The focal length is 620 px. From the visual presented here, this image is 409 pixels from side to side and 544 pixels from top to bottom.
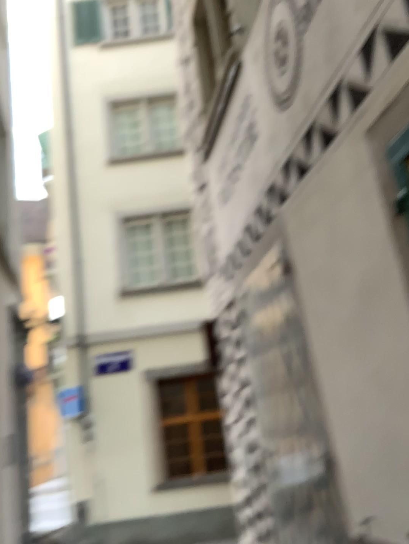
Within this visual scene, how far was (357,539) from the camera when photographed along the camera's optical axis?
3285 millimetres

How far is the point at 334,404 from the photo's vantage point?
11.1 ft

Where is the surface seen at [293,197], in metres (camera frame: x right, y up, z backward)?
(0.54, 0.45, -3.73)

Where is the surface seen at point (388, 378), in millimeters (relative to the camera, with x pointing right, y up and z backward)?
(811, -468, -2761)

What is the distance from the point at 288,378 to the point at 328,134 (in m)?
1.71

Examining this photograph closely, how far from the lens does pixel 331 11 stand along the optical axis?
9.39 ft

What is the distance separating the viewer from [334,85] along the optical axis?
9.62ft

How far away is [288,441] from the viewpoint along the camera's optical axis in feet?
13.9

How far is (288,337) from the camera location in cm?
402

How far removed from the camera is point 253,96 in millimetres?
4248

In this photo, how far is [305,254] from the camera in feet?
11.8

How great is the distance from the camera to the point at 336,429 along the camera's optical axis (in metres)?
3.40

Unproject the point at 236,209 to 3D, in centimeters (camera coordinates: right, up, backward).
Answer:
(25, 49, -484)
